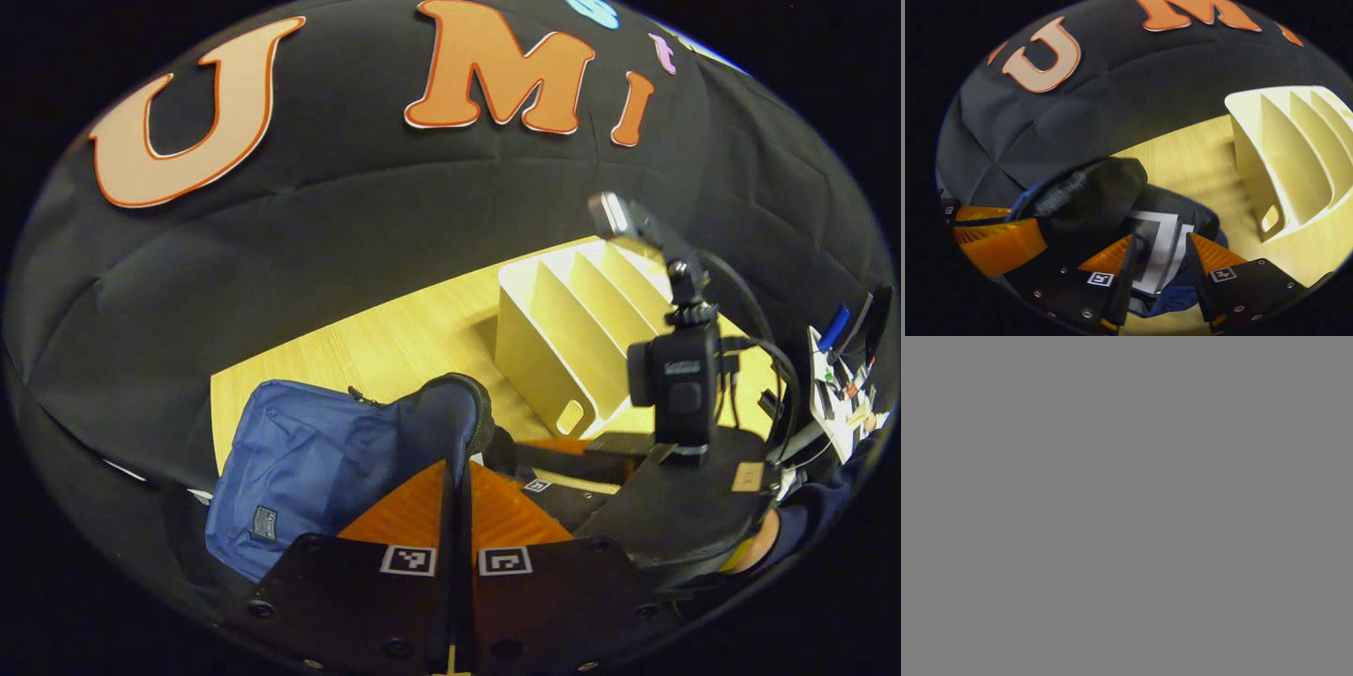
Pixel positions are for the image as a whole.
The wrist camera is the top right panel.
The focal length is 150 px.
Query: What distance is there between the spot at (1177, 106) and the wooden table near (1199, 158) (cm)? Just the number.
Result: 20.1
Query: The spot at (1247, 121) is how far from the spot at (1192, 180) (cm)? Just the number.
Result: 19.8
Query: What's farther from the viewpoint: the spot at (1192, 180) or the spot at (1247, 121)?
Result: spot at (1192, 180)
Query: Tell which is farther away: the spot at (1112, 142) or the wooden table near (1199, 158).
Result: spot at (1112, 142)
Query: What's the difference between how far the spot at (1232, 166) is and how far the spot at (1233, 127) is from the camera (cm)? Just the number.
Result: 9.2
